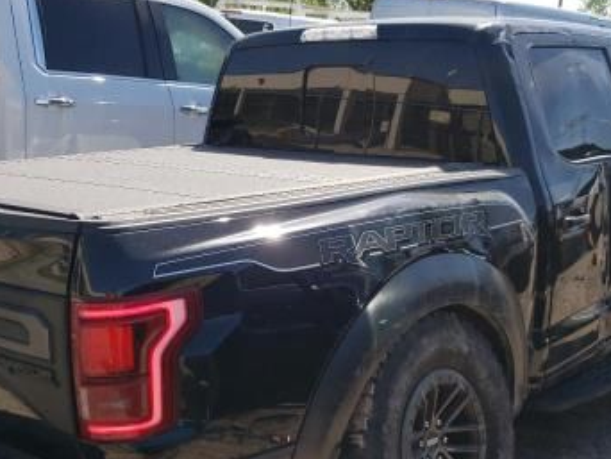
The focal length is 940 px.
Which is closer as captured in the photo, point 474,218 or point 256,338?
point 256,338

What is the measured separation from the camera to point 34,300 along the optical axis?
232 centimetres

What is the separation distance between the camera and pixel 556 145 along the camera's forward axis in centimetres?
371

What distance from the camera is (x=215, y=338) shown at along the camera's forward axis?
2.34 meters

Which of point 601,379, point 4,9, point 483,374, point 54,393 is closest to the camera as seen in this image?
point 54,393

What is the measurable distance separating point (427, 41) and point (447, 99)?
0.85 ft

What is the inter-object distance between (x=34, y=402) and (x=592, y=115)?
8.77ft

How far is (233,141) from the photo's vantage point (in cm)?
447

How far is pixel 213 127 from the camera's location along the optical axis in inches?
180

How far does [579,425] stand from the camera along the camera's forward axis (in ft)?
15.2

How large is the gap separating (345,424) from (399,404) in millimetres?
227

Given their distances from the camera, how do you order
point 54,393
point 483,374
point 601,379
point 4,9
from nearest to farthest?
1. point 54,393
2. point 483,374
3. point 601,379
4. point 4,9

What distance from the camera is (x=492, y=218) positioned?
128 inches

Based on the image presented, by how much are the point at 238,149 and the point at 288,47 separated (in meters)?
0.51

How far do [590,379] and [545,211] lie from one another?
949 millimetres

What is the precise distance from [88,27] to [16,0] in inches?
21.4

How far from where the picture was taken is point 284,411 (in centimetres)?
252

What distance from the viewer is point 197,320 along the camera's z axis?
2.31 meters

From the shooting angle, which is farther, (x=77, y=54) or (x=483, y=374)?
(x=77, y=54)

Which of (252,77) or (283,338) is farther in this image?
(252,77)

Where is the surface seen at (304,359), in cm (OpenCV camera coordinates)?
(0, 36, 255)

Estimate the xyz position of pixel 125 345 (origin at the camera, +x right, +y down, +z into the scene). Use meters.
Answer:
(-0.42, 0.27, 2.22)

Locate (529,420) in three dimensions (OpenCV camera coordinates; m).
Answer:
(1.13, 0.96, 4.65)
